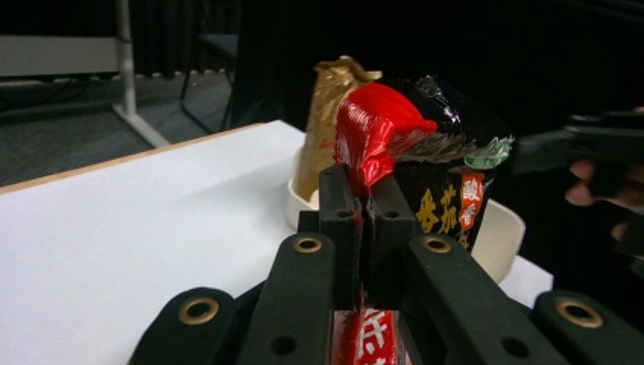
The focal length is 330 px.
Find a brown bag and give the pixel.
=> (x=327, y=130)
